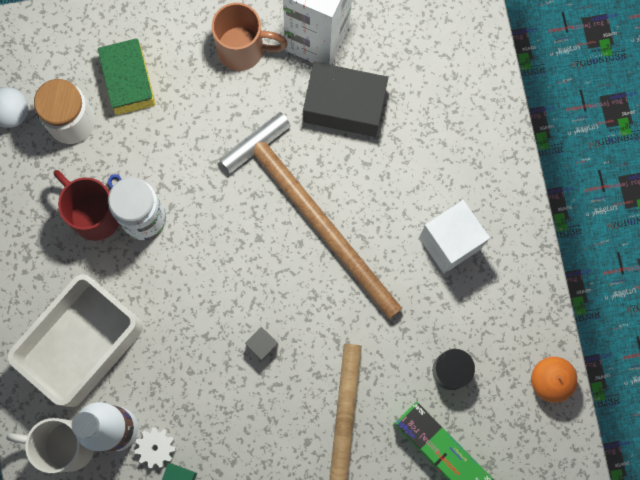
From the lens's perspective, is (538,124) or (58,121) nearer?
(58,121)

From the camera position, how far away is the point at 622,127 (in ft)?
7.766

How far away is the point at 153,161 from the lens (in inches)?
65.59

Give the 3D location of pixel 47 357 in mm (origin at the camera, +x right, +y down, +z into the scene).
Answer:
(-375, 162, 1612)

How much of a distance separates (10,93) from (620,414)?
1.311 metres

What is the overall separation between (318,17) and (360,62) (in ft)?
0.654

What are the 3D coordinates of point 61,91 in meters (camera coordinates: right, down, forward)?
(-0.348, -0.200, 1.578)

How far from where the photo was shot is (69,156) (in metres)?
1.666

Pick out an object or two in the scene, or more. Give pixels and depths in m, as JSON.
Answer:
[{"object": "bottle", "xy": [105, 427], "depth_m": 1.423}]

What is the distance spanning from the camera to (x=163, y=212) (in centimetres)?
161.4

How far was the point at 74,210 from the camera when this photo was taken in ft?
5.407

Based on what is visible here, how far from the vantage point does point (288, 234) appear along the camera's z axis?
1.649m

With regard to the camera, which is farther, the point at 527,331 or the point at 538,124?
the point at 538,124

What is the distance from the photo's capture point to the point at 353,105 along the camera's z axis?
1.621 m

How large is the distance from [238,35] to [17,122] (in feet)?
1.108

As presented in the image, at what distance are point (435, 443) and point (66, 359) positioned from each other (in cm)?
51.7

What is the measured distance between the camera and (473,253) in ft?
5.340

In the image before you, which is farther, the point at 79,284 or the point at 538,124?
the point at 538,124
